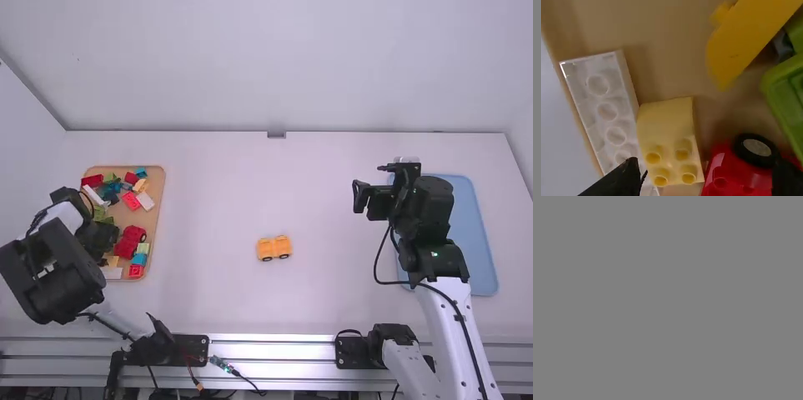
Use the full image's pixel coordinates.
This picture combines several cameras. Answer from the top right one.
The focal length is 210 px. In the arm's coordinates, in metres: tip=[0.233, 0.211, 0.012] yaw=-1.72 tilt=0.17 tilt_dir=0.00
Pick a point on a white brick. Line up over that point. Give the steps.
White brick: pixel (605, 108)
Spot straight below the gripper: (706, 128)
Gap right in the picture ≈ -0.058 m
Gap up in the picture ≈ 0.018 m
Picture right, in the arm's axes = (cos(yaw), sin(yaw)) = (cos(-1.72), sin(-1.72)) = (-0.149, -0.989)
Picture up, in the arm's axes = (-sin(yaw), cos(yaw)) = (0.989, -0.149)
Move = gap right * picture right + gap up * picture up = -0.058 * (-0.149, -0.989) + 0.018 * (0.989, -0.149) = (0.026, 0.055) m
New position = tip + move = (0.233, 0.211) + (0.026, 0.055) = (0.259, 0.266) m
Length of the move = sqrt(0.026^2 + 0.055^2) = 0.061 m
Lined up already (within 0.02 m)? 0.061 >= 0.02, so no
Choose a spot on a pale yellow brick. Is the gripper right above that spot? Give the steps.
Pale yellow brick: pixel (668, 129)
Spot straight below the gripper: (706, 128)
Gap right in the picture ≈ -0.021 m
Gap up in the picture ≈ 0.009 m
Picture right, in the arm's axes = (cos(yaw), sin(yaw)) = (cos(-1.72), sin(-1.72)) = (-0.149, -0.989)
Picture up, in the arm's axes = (-sin(yaw), cos(yaw)) = (0.989, -0.149)
Move = gap right * picture right + gap up * picture up = -0.021 * (-0.149, -0.989) + 0.009 * (0.989, -0.149) = (0.012, 0.019) m
New position = tip + move = (0.233, 0.211) + (0.012, 0.019) = (0.245, 0.230) m
Length of the move = sqrt(0.012^2 + 0.019^2) = 0.022 m
Lined up (within 0.02 m)? 0.022 >= 0.02, so no
